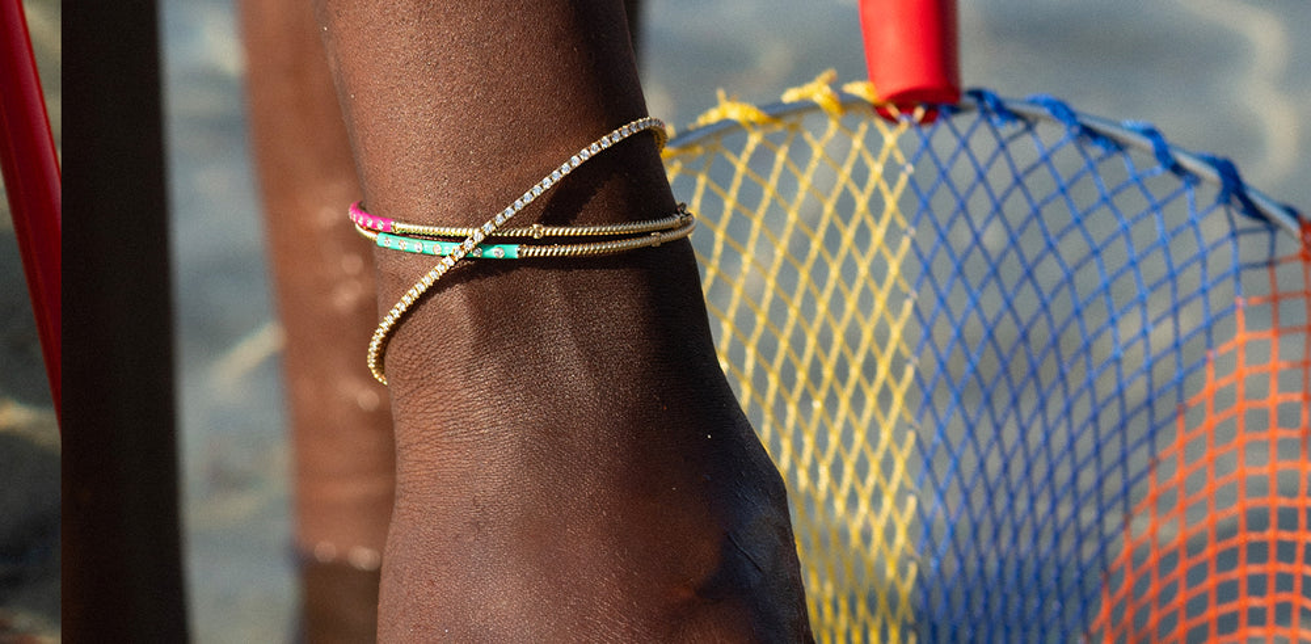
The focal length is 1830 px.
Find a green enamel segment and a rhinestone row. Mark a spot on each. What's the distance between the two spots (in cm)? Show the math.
Green enamel segment: at (446, 247), depth ~ 32.9 cm
Rhinestone row: at (493, 227), depth ~ 32.9 cm
Gap across the image ~ 0.9 cm
Depth gap = 32.9 - 32.9 = 0.0 cm
Total distance = sqrt(gap across the image**2 + depth gap**2) = sqrt(0.9**2 + 0.0**2) = 0.9 cm
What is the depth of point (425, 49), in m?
0.33
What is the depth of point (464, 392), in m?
0.33
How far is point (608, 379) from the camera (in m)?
0.33
